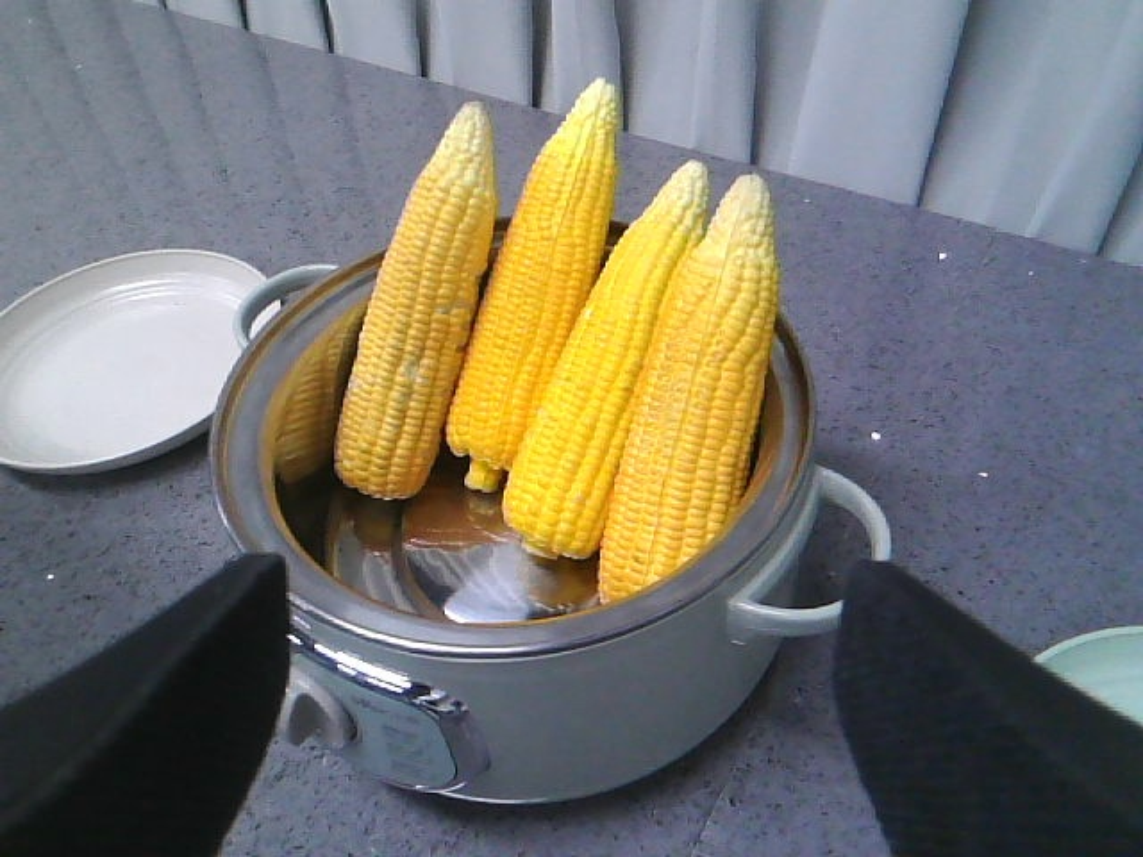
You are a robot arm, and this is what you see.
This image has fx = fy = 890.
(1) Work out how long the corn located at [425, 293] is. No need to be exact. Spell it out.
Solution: seven inches
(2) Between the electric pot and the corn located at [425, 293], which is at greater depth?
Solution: the corn
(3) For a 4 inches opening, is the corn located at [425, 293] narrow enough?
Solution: yes
